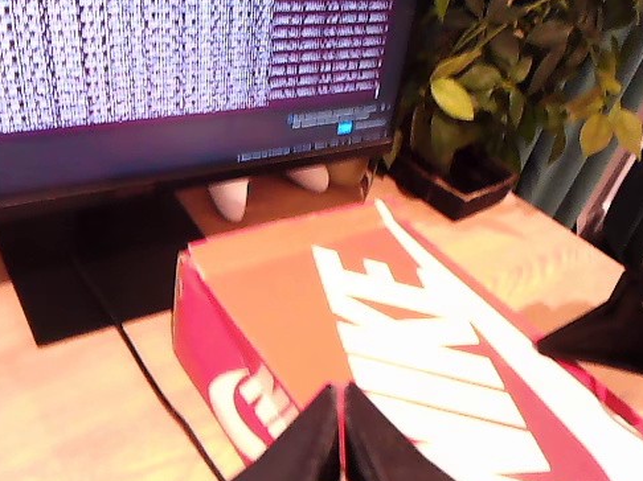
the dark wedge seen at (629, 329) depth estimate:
40.5 centimeters
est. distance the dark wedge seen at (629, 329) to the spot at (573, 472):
11.1 centimeters
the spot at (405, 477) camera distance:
8.7 centimeters
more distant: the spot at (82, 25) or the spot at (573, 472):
the spot at (82, 25)
